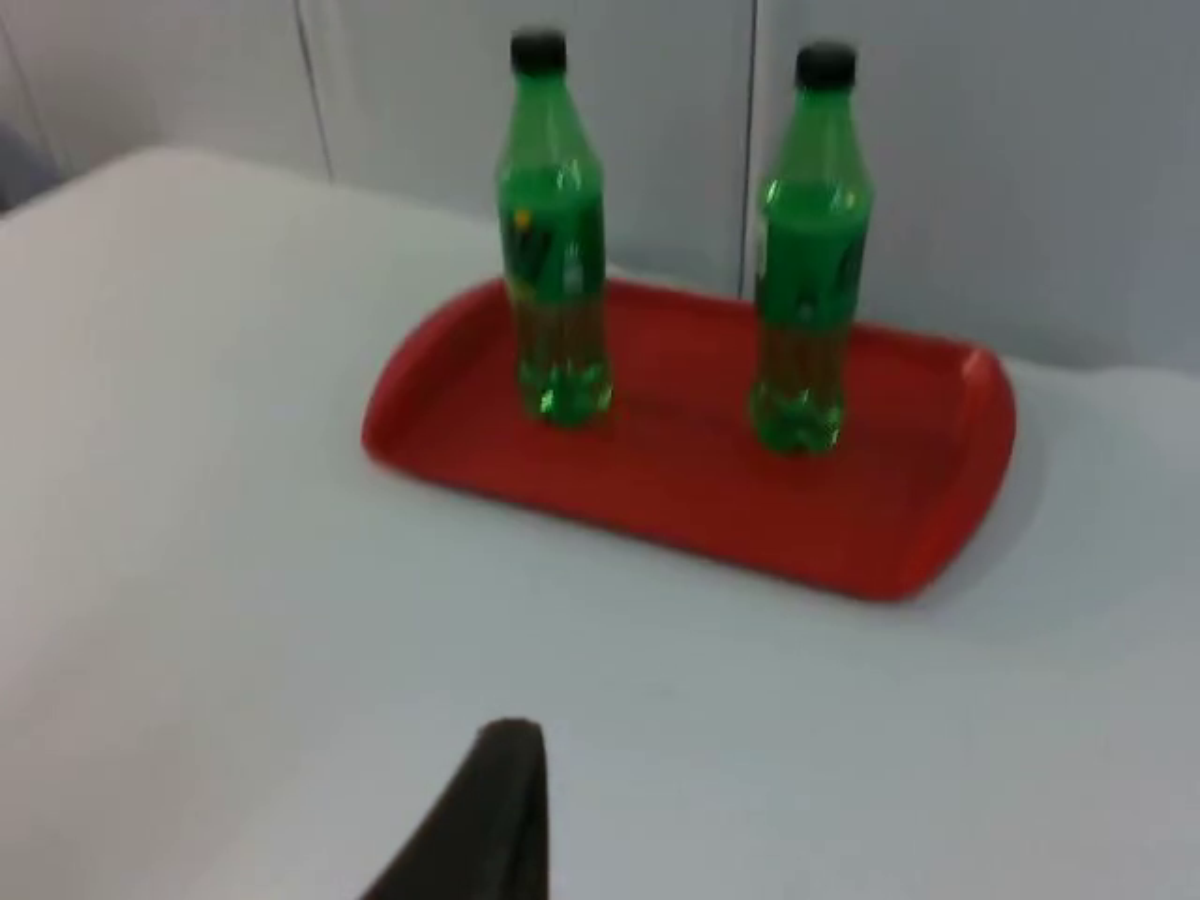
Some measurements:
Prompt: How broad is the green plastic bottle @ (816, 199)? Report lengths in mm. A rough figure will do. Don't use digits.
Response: Fifty-five millimetres.

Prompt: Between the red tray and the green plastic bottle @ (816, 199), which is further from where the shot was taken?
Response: The red tray.

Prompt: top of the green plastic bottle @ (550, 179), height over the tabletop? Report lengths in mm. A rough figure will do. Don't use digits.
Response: Two hundred thirty-four millimetres.

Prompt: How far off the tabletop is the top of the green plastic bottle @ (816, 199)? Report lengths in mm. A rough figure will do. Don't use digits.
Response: Two hundred thirty-two millimetres.

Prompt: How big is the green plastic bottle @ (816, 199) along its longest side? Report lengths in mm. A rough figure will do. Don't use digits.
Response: Two hundred thirty-two millimetres.

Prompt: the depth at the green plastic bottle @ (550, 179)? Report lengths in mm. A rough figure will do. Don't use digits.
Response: Six hundred twenty-three millimetres.

